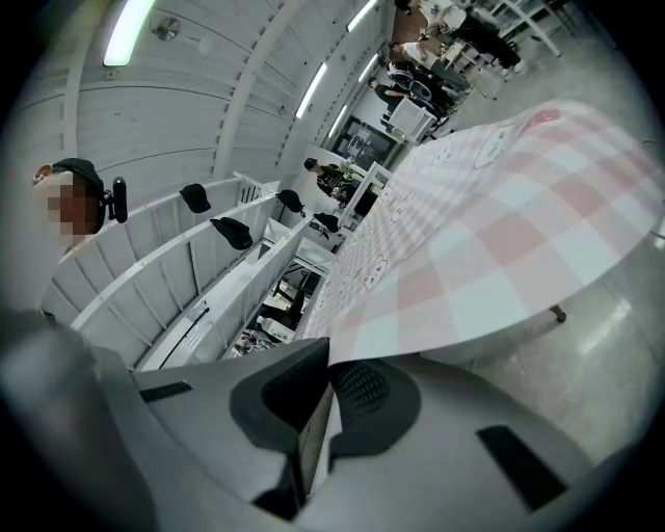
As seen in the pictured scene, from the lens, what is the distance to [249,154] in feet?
6.360

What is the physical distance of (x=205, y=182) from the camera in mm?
1662

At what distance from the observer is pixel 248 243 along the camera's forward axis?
78.6 centimetres

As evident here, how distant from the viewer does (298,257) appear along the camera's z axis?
1.779m

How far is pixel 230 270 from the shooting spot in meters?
1.144
